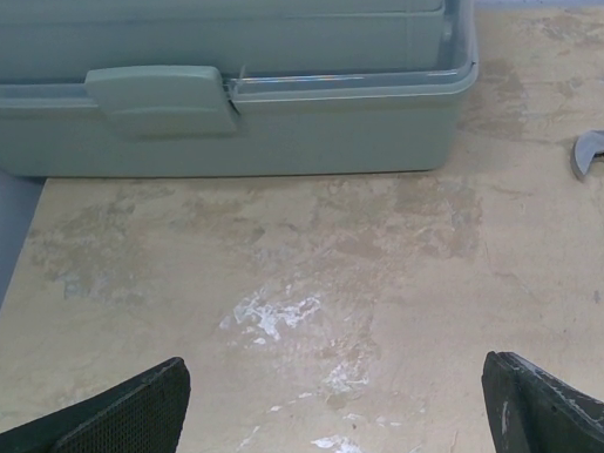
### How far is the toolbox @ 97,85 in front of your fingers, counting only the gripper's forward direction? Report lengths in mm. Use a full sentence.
The remaining forward travel before the fingers are even with the toolbox @ 97,85 is 231 millimeters.

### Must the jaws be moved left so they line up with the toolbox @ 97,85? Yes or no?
Yes.

